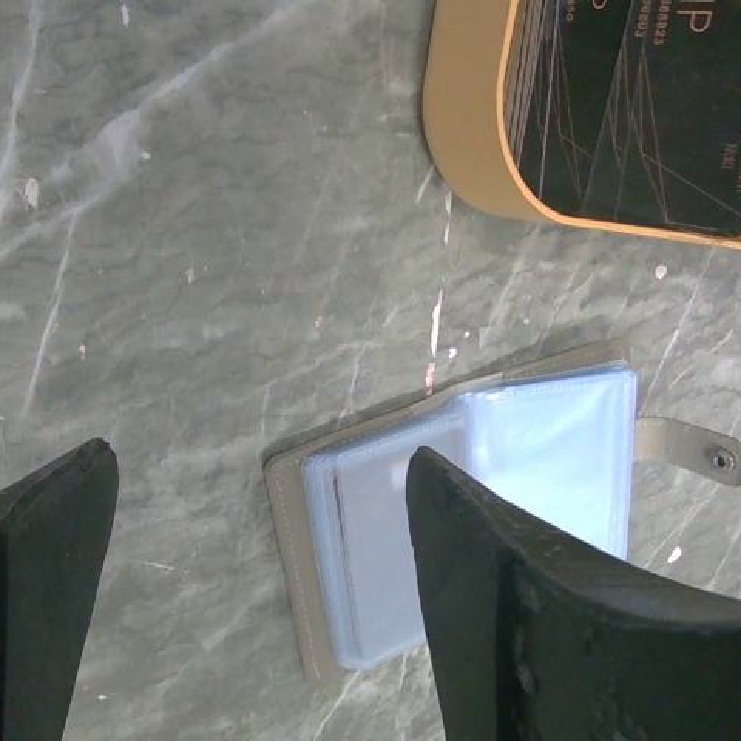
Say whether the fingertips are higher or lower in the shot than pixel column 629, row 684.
Higher
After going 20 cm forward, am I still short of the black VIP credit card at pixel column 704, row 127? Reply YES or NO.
NO
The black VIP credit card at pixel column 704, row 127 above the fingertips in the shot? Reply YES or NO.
YES
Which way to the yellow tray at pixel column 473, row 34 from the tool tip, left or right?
Right
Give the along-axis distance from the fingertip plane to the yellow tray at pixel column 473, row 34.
10.7 cm
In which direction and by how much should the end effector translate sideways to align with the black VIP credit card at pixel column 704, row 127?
Right by 14.0 cm
